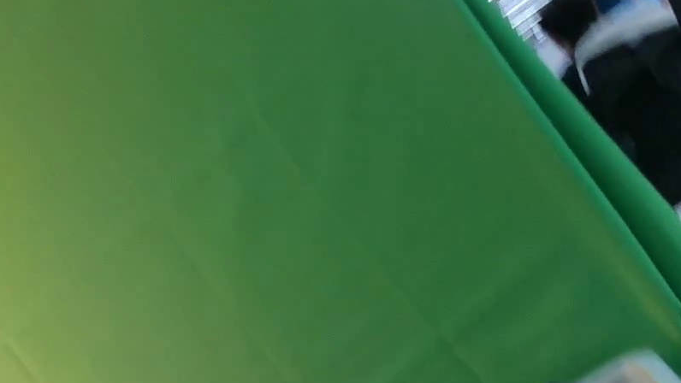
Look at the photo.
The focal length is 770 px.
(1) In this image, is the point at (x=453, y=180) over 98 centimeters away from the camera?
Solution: no
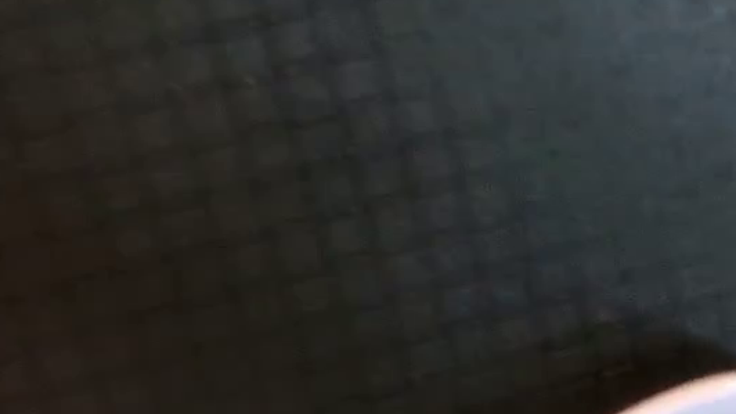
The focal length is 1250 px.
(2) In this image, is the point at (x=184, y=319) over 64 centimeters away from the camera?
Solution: no
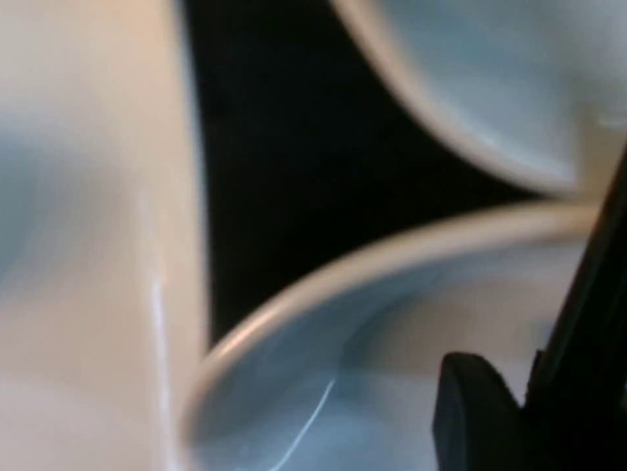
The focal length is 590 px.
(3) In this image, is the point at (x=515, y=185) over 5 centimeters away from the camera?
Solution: yes
